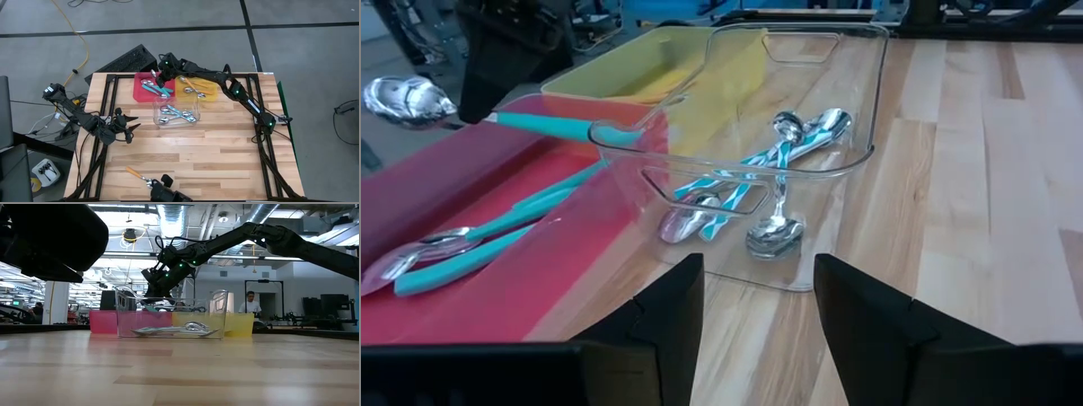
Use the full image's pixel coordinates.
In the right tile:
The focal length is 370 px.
Looking down the gripper's axis, how far ahead of the tips is the held spoon at pixel (406, 102)?
Options: 24.3 inches | 12.4 inches | 6.3 inches | 3.2 inches
Answer: 6.3 inches
Is the held spoon at pixel (406, 102) right of the gripper or left of it?
Options: right | left
Answer: left
